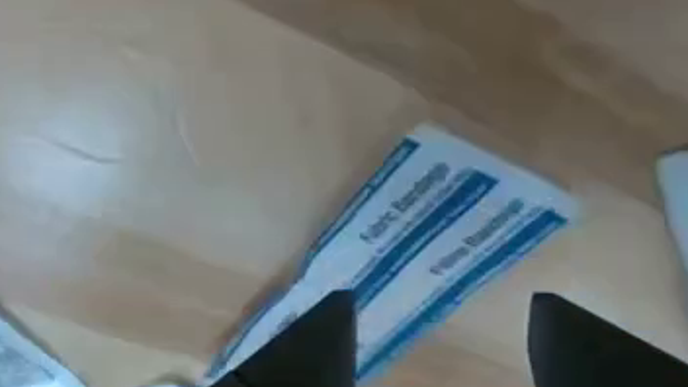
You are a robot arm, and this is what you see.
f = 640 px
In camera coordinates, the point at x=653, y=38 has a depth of 8.1 cm.
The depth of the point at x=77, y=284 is 13.0 cm.
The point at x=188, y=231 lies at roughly 11.6 cm from the camera.
